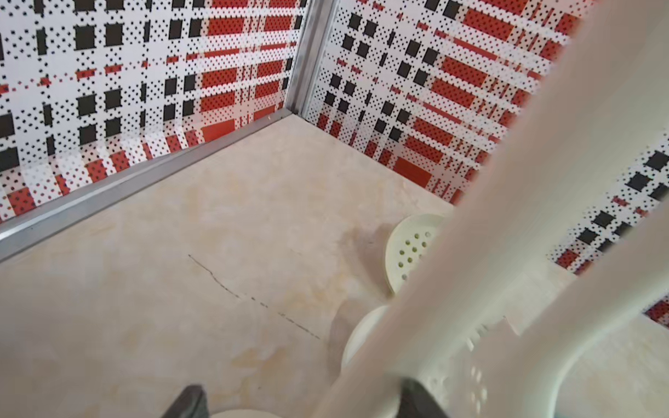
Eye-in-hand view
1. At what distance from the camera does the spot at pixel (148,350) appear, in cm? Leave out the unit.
27.5
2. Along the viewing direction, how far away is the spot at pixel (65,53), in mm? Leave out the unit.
312
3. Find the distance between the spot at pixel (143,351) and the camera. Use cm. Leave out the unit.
27.3
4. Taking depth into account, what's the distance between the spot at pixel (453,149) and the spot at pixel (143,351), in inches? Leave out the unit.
21.5
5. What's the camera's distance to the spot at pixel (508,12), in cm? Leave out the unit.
53.7
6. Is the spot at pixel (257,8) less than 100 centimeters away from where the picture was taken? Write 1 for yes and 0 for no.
1
